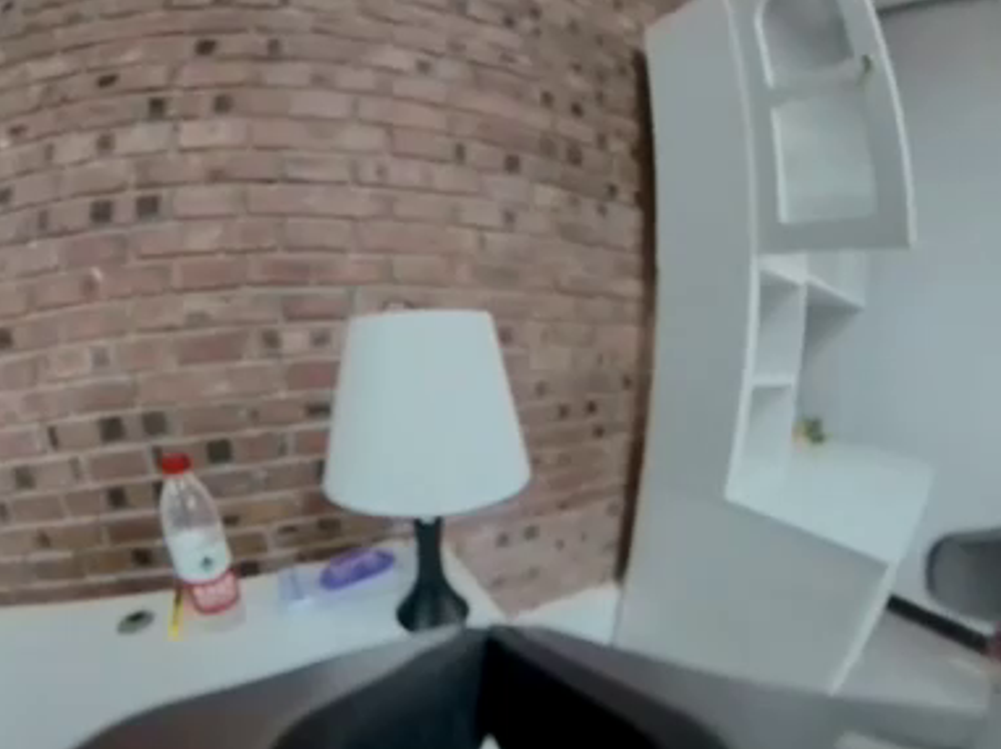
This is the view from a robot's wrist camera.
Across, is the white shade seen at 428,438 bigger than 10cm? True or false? True.
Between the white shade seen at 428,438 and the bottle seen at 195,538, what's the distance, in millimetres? 299
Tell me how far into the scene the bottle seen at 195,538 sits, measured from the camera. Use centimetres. 37.4
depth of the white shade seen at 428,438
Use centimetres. 32.6
